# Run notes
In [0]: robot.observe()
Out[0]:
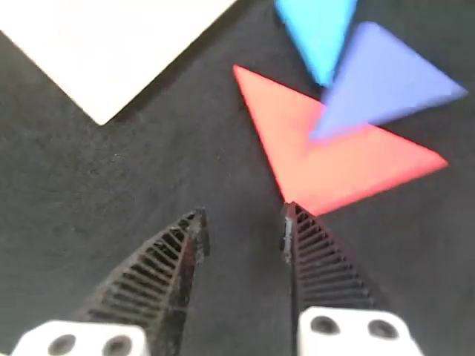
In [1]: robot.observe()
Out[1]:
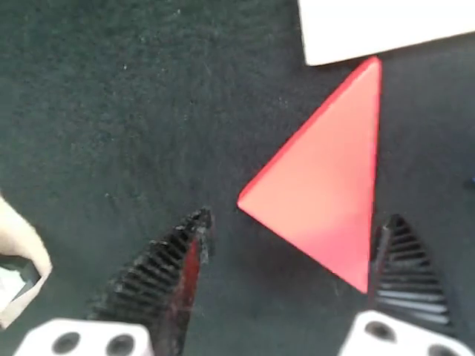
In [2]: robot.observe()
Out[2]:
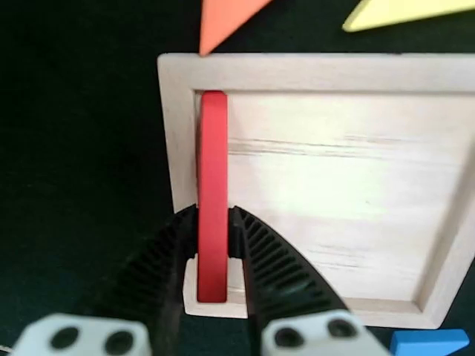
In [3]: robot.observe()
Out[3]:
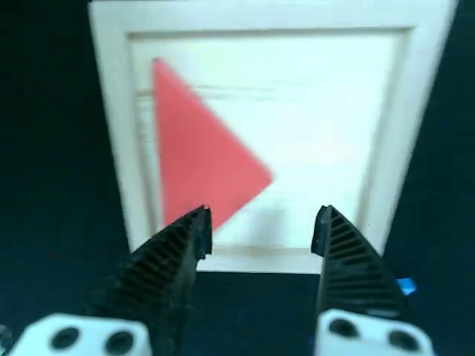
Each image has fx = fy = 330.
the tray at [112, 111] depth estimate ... 14.4 cm
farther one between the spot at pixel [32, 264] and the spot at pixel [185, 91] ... the spot at pixel [32, 264]
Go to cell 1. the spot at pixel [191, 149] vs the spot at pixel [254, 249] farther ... the spot at pixel [254, 249]
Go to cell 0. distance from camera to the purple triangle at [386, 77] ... 13.7 cm
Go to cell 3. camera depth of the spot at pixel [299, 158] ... 15.5 cm
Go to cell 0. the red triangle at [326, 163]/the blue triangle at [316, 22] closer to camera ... the blue triangle
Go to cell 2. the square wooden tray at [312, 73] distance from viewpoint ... 11.8 cm
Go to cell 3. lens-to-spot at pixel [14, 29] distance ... 13.2 cm
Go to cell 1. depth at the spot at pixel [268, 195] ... 13.3 cm
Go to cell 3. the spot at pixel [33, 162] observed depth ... 15.8 cm
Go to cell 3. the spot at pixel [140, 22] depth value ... 12.8 cm
